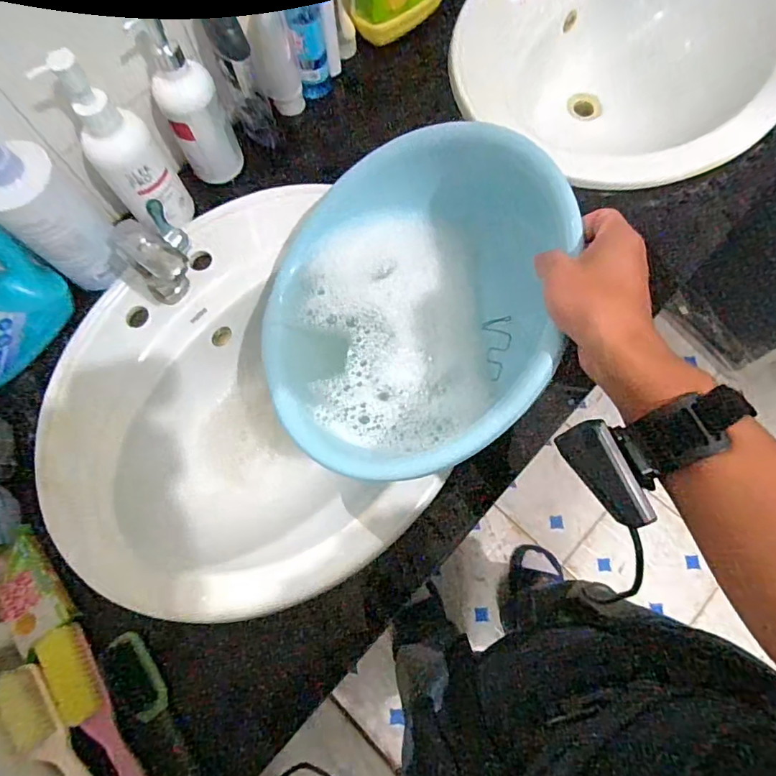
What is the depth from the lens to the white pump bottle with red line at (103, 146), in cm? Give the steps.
Edge pixels: (46, 56), (186, 225)
True size across the line of sight ≈ 23.5 cm
Size in pixels = sqrt((186 - 46)^2 + (225 - 56)^2) = 219 px
Focal length ≈ 500 px
Depth = focal length * true size / size in pixels = 500 * 23.5 / 219 = 53.7 cm
